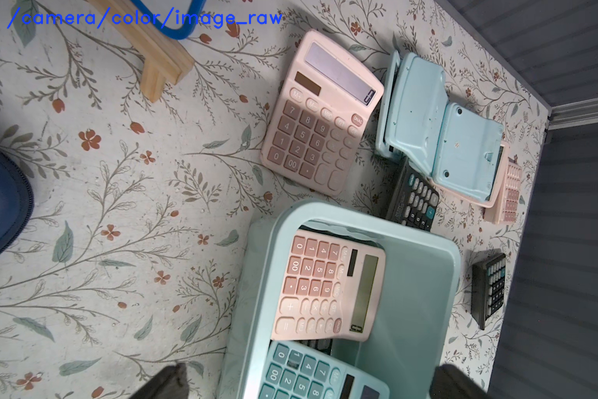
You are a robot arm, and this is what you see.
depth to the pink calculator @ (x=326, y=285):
31 cm
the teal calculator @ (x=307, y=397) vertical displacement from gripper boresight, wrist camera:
Down by 20 cm
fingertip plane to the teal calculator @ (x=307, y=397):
12 cm
